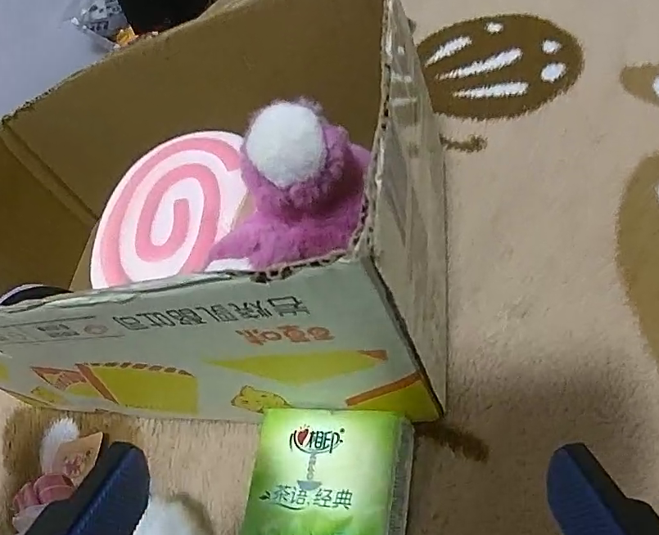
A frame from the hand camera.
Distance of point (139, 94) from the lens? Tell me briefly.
The z-distance from the camera to point (139, 94) is 0.240m.
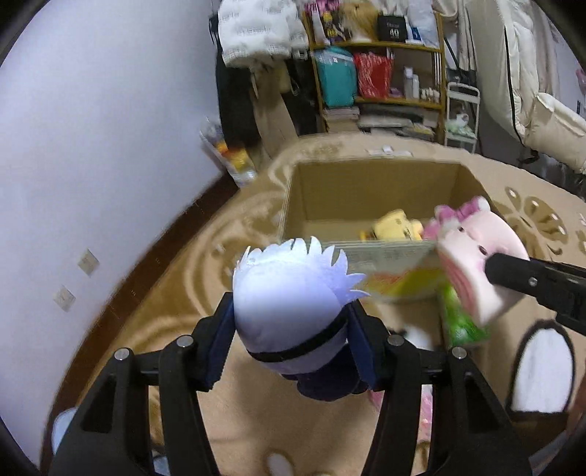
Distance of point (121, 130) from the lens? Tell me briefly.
The z-distance from the camera to point (121, 130) is 0.706m.
